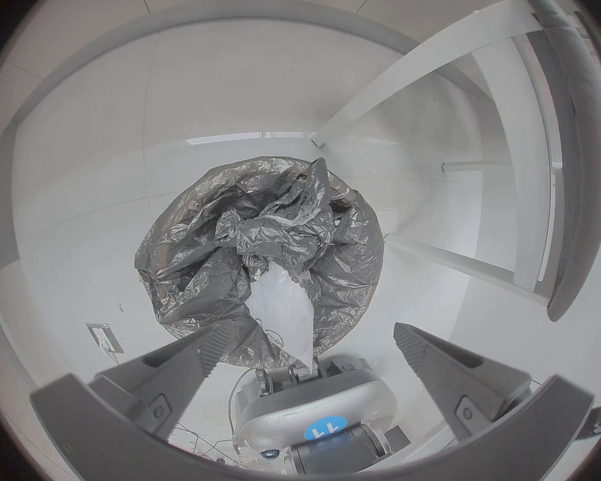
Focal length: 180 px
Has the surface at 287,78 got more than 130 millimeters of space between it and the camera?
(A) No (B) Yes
(B)
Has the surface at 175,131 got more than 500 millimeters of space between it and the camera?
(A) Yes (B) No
(B)
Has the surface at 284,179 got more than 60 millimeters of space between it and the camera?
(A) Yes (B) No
(A)
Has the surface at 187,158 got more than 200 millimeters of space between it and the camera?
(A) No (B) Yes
(B)
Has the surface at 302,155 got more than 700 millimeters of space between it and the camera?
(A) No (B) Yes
(A)
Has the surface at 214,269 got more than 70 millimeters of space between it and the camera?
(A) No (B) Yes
(B)
